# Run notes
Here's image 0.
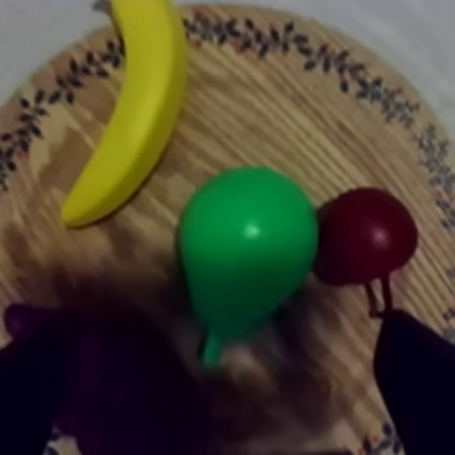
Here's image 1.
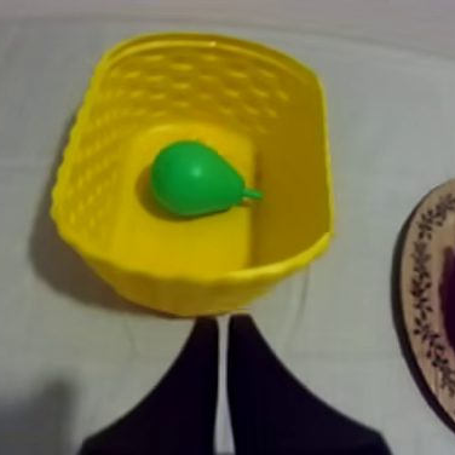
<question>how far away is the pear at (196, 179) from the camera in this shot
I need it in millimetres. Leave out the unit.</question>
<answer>392</answer>
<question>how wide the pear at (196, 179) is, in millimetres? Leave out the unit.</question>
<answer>77</answer>
